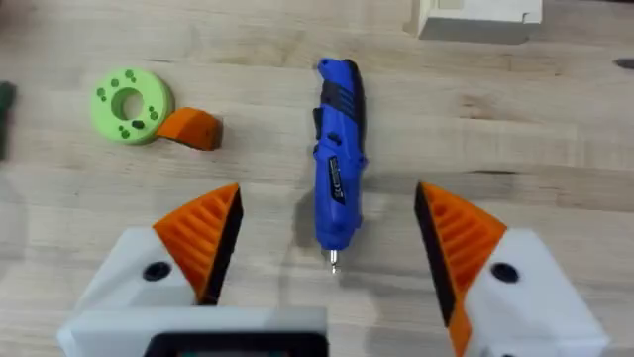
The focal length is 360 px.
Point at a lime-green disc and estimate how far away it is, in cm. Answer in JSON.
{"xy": [126, 82], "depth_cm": 41.0}
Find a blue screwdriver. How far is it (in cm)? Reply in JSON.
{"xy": [340, 113], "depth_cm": 37.8}
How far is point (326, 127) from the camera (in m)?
0.38
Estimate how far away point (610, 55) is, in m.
0.41
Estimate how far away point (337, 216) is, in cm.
36.3
